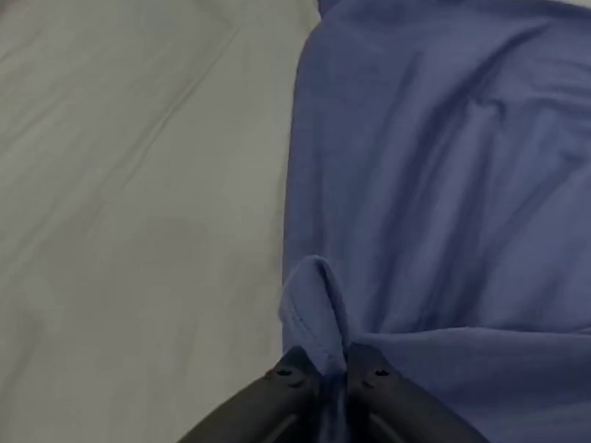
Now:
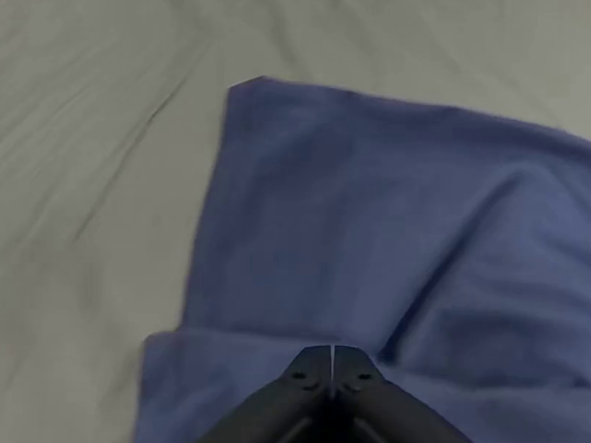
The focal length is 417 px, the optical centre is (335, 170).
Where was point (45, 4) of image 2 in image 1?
[68, 8]
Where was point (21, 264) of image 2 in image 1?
[35, 260]
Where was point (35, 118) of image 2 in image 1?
[56, 115]
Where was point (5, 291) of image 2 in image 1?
[18, 288]
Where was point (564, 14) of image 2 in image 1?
out of view
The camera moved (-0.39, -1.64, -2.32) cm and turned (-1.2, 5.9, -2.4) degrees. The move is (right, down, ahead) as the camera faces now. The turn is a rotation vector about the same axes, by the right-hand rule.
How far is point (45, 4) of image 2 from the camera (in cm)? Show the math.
Same point in image 1: (68, 8)
Lens distortion: too large to triangulate
Estimated depth ~ 36.9 cm
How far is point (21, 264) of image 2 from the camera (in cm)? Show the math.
Same point in image 1: (35, 260)
Lens distortion: too large to triangulate
Estimated depth ~ 19.9 cm
